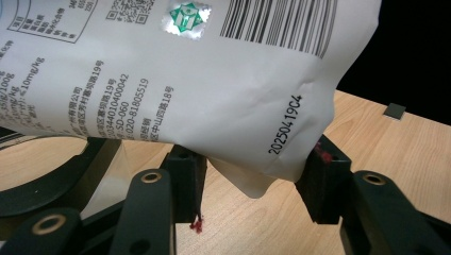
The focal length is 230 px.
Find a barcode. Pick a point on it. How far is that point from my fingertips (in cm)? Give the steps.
Where the fingertips would meet: at (245, 143), depth ≈ 11.4 cm
Barcode: at (130, 11), depth ≈ 6.6 cm
Forward = object depth - fingertip depth = 6.6 - 11.4 = -4.8 cm
Right of the fingertips ≈ -3.7 cm
Down from the fingertips ≈ -4.1 cm
Total distance = sqrt(forward^2 + right^2 + down^2) = sqrt((-4.8)^2 + (-3.7)^2 + (-4.1)^2) = 7.3 cm
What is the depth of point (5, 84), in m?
0.063
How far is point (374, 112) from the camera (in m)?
0.319
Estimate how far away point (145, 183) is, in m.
0.060
